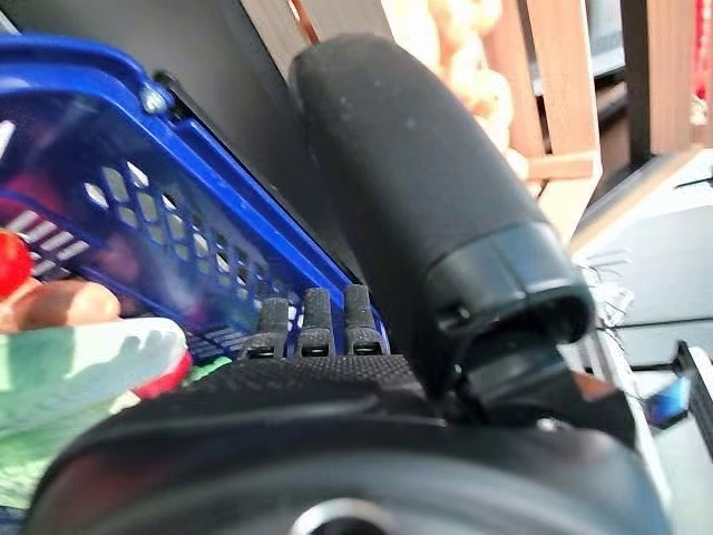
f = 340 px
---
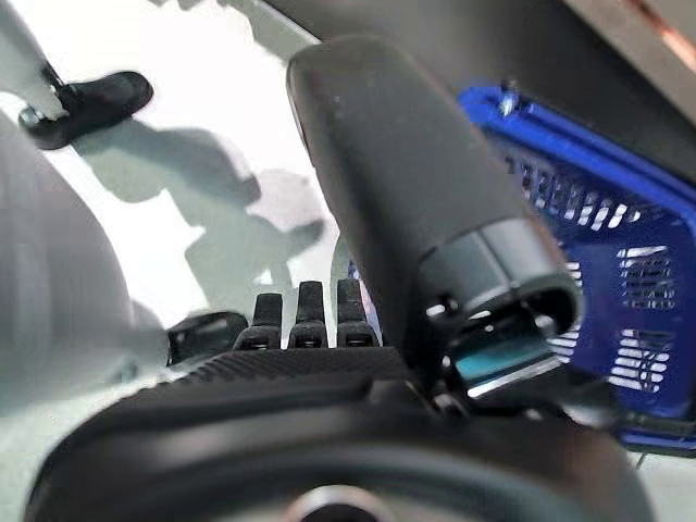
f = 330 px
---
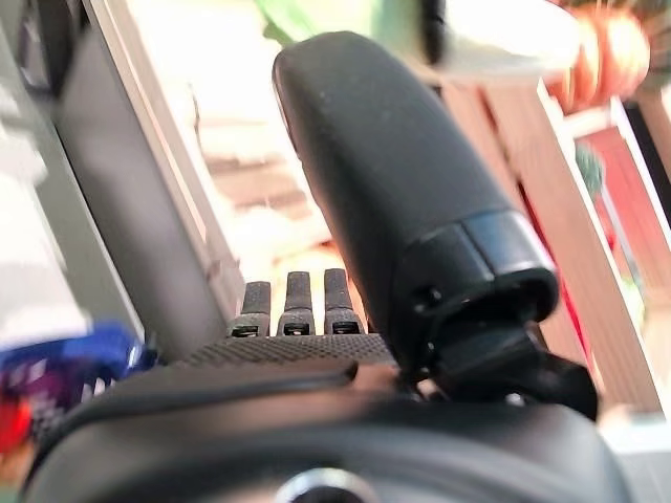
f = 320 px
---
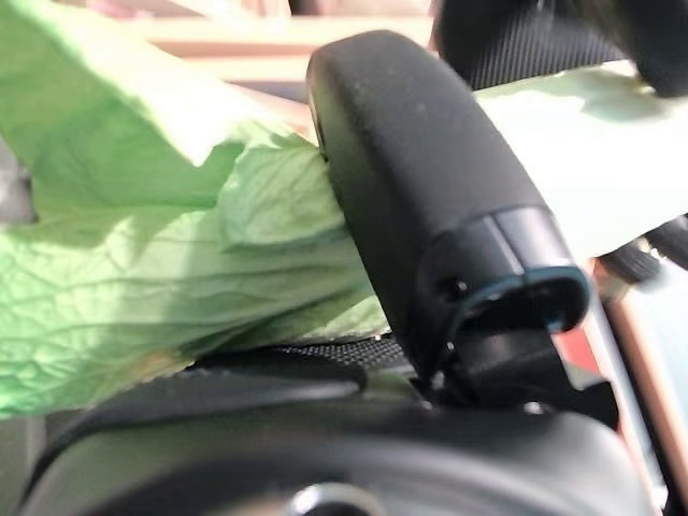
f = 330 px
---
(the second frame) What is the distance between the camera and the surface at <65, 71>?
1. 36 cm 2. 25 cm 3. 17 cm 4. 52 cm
4. 52 cm
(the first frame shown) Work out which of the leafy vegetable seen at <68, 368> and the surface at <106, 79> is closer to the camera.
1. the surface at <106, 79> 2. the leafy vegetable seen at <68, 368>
1. the surface at <106, 79>
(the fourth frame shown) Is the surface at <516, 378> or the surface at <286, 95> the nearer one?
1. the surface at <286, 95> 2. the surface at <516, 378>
2. the surface at <516, 378>
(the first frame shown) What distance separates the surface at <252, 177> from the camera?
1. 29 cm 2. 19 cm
1. 29 cm
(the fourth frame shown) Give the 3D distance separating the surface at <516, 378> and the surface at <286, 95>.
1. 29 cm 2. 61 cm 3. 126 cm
2. 61 cm
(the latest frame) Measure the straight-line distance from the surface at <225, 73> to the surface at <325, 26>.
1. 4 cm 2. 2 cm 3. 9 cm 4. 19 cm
4. 19 cm
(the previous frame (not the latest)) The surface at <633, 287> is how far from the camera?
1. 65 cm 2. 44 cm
1. 65 cm
